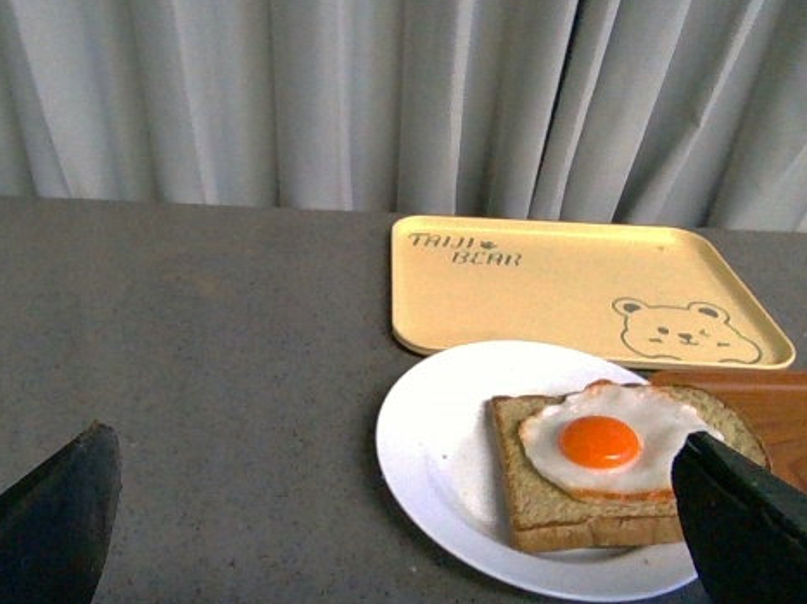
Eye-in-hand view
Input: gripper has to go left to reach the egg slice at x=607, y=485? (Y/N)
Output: N.
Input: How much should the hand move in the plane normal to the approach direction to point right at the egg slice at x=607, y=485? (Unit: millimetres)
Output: Move 141 millimetres right and 200 millimetres down.
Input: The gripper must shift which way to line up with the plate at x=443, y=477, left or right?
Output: Right, that's it.
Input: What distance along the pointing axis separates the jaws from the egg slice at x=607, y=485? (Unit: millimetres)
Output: That'd be 194 millimetres.
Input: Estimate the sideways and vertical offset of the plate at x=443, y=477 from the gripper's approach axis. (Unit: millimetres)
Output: It's 59 millimetres right and 223 millimetres down in the gripper's frame.
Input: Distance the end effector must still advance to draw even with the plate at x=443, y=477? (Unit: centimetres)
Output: About 22.5 centimetres, forward only.
